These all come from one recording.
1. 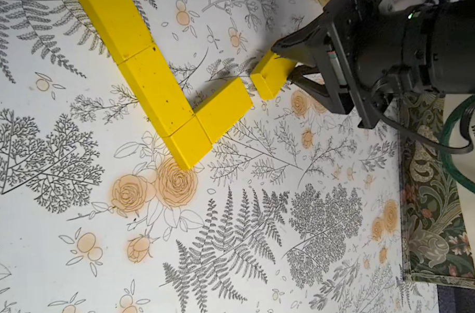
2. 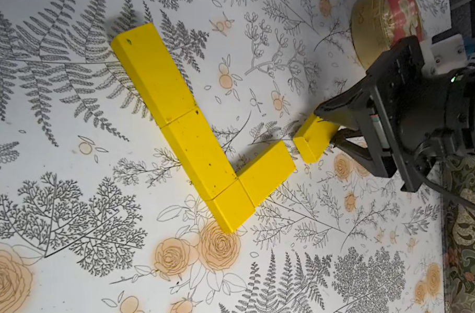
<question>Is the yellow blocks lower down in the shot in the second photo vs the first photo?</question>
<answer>yes</answer>
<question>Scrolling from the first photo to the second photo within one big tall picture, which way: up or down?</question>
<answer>up</answer>
